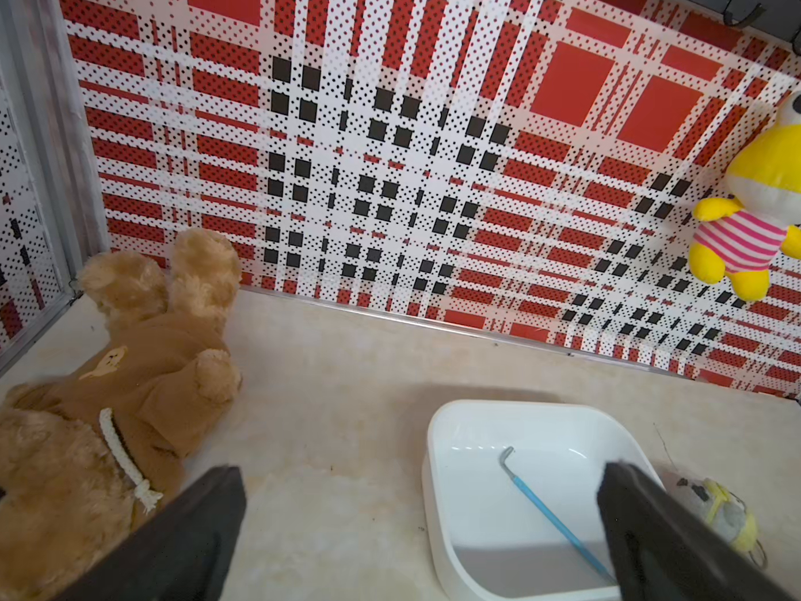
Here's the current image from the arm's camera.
| the brown plush bear at (x=100, y=402) lateral side vs the fingertips | left |
| remaining stroke from the gripper tips to the brown plush bear at (x=100, y=402) (centimeters) | 14.4 |
